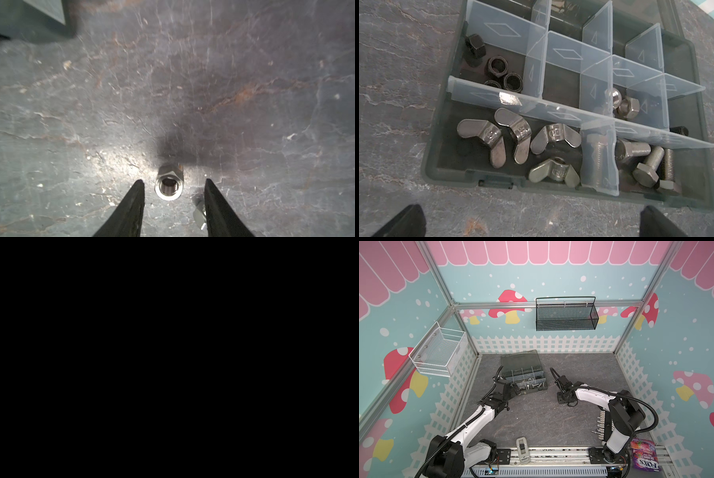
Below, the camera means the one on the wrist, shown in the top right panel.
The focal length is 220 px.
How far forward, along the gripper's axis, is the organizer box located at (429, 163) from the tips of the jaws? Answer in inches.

2.1

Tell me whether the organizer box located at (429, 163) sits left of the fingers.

yes

